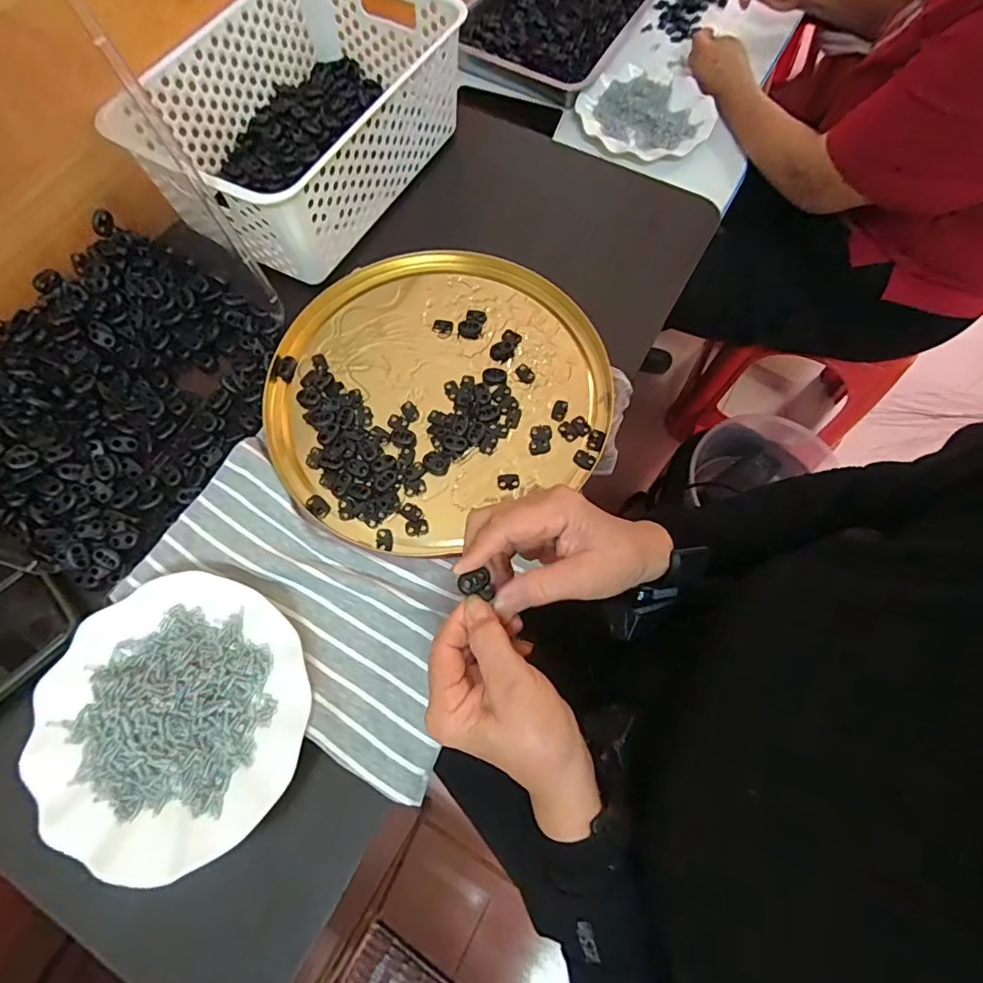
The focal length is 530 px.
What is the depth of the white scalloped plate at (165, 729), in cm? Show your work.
Opposite edges: (167, 574), (167, 885)
Real span ≈ 21.4 cm
Span in pixels = 885 − 574 = 311 px
Depth = focal length × real span / span in pixels = 530 × 21.4 / 311 = 36.5 cm
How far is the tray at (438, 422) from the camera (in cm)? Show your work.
Opposite edges: (262, 402), (615, 402)
Real span ≈ 31.2 cm
Span in pixels = 615 − 262 = 353 px
Depth = focal length × real span / span in pixels = 530 × 31.2 / 353 = 46.8 cm
